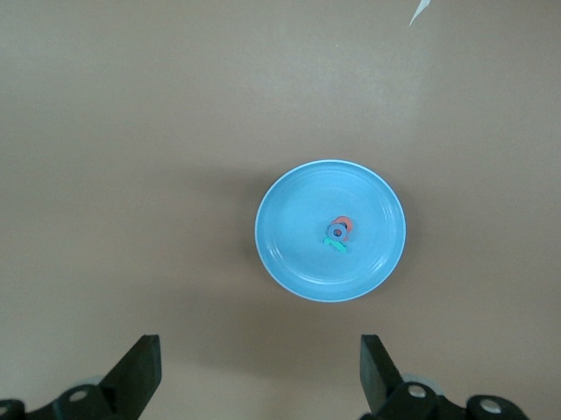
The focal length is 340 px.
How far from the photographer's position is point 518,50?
0.396 meters

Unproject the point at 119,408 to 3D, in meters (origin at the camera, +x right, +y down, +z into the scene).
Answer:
(-0.055, 0.065, 0.113)

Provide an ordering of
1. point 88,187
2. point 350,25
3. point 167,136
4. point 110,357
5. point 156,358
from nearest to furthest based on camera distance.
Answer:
point 156,358 < point 350,25 < point 167,136 < point 88,187 < point 110,357

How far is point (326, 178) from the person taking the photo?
0.449 meters

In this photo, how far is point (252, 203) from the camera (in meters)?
0.472

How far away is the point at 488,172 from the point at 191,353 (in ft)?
1.671

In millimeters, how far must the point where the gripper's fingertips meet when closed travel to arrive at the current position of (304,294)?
320

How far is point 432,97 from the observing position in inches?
16.43

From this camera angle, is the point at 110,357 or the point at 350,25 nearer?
the point at 350,25

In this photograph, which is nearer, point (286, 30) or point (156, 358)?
point (156, 358)

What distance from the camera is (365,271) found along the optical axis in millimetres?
471

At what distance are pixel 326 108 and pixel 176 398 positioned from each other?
0.526 m

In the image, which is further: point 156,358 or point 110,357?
point 110,357

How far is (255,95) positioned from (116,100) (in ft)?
0.622

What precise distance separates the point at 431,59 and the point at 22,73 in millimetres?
533

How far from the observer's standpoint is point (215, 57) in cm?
42.8

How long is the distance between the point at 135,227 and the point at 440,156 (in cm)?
43.5

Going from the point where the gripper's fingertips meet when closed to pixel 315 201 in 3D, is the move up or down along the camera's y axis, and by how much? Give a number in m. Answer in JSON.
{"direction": "up", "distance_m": 0.079}

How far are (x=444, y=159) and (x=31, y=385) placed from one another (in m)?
0.765

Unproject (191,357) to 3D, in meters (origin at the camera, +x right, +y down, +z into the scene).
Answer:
(-0.148, 0.233, 0.547)

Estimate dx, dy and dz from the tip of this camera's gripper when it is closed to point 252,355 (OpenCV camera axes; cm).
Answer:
(-3.9, 16.3, 37.1)

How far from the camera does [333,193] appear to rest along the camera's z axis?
0.454m

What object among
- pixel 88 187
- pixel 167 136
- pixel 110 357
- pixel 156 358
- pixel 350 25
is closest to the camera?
pixel 156 358

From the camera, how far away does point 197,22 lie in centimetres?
41.9

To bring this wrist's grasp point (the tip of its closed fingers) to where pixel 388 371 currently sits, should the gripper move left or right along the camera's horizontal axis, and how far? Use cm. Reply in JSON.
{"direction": "right", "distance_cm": 4.7}

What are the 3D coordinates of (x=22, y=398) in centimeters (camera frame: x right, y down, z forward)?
(-46.4, 32.9, 60.2)

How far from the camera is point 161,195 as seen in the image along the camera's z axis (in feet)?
1.579
